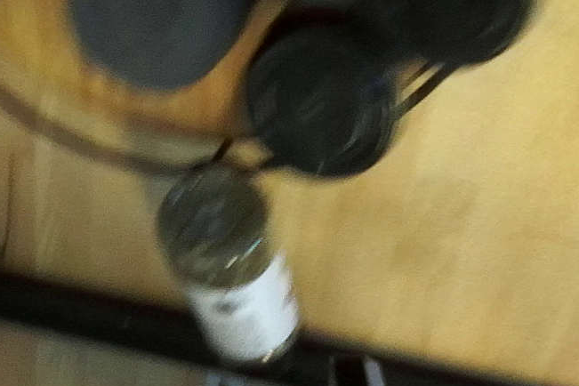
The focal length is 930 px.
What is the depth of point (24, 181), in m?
0.438
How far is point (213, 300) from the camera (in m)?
0.368
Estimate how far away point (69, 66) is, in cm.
37.7
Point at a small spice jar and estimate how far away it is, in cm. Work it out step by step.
Location: (250, 313)
Edge pixels: (180, 283), (276, 250)
Span in pixels = sqrt((276 - 180)**2 + (283 - 250)**2) = 102 px
Real span ~ 3.9 cm
Distance = focal length * real span / span in pixels = 930 * 3.9 / 102 = 35.6 cm
